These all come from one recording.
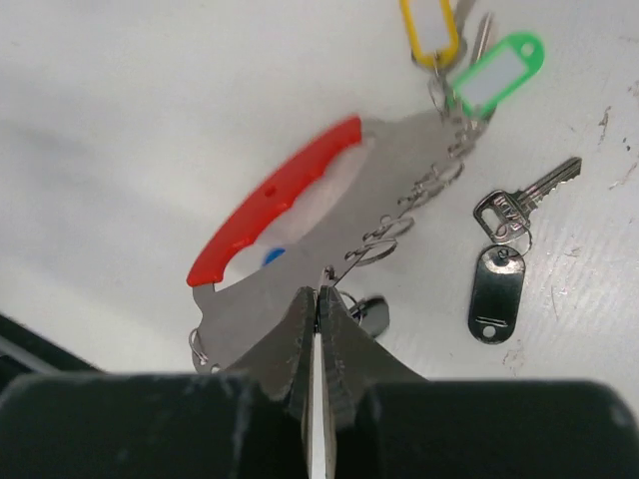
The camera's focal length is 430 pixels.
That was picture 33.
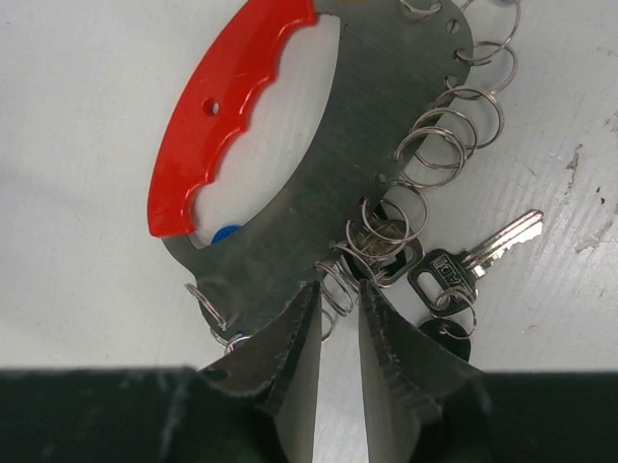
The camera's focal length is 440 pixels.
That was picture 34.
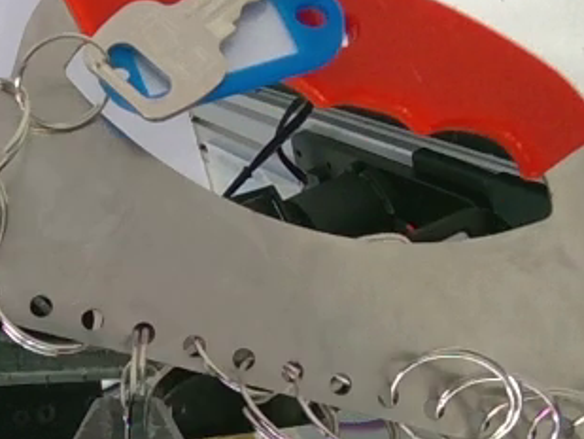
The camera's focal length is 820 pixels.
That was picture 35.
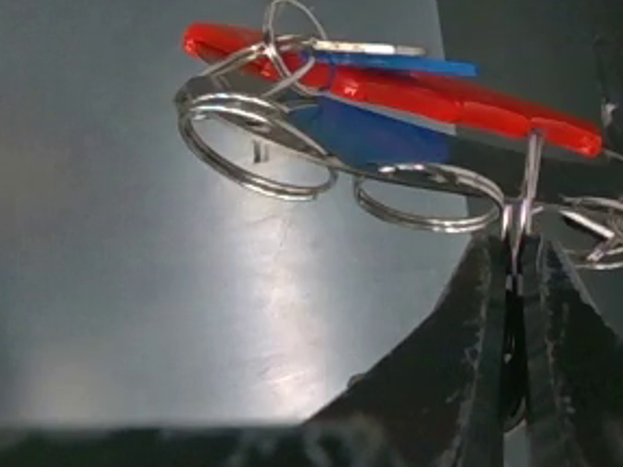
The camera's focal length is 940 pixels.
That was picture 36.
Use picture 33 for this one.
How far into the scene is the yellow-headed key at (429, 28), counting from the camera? 211 millimetres
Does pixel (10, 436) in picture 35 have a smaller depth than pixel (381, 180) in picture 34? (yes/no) no
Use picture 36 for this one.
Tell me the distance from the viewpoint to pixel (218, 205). 469 millimetres
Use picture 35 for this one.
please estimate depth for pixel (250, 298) 169 millimetres
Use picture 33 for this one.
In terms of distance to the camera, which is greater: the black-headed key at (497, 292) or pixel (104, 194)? pixel (104, 194)
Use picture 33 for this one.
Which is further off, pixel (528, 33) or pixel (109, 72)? pixel (109, 72)
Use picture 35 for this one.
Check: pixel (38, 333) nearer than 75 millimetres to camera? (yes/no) no
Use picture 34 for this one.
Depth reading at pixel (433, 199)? 157 millimetres
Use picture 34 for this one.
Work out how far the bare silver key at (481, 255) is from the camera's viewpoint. 154 millimetres
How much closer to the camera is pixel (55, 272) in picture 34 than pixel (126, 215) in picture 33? 53 millimetres
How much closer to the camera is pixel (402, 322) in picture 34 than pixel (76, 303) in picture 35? 57 millimetres
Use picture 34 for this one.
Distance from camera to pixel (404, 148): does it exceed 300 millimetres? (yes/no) no
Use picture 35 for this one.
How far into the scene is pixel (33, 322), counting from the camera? 157 millimetres
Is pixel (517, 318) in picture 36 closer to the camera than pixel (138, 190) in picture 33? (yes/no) yes
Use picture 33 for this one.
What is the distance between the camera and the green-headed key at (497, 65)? 203 millimetres
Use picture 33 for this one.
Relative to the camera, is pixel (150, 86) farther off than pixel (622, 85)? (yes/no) yes
